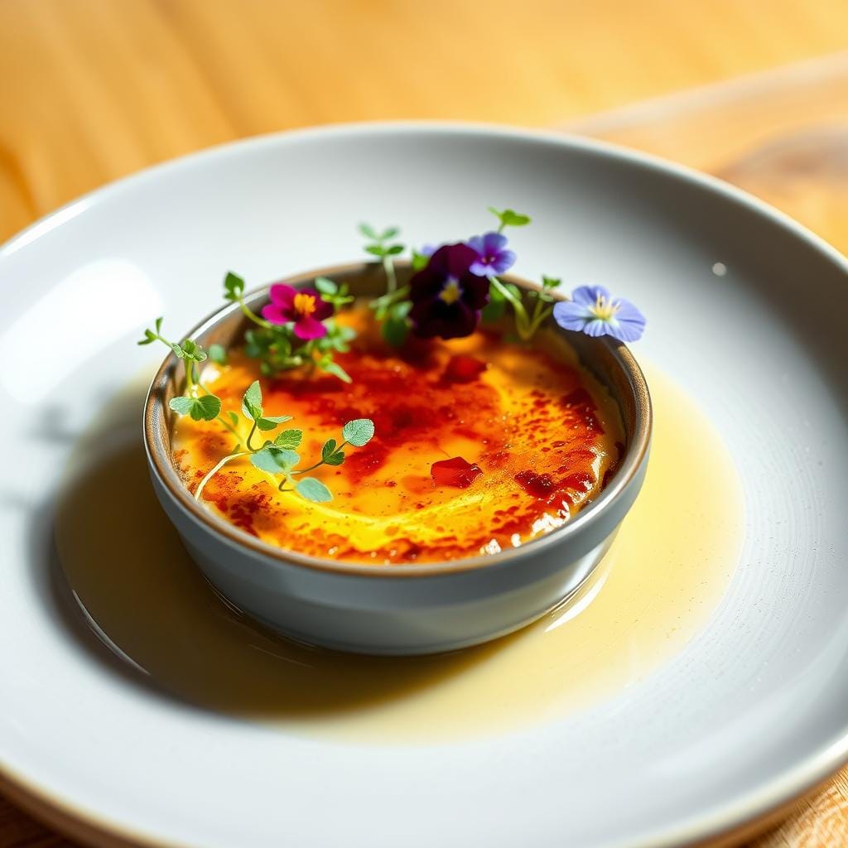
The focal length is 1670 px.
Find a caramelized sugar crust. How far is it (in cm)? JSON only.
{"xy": [424, 450], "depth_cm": 38.7}
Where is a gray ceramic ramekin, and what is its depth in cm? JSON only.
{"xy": [402, 587], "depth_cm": 33.8}
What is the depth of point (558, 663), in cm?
35.9
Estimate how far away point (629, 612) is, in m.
0.37
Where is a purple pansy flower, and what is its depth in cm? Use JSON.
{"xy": [448, 294], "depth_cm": 41.5}
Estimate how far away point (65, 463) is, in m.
0.41
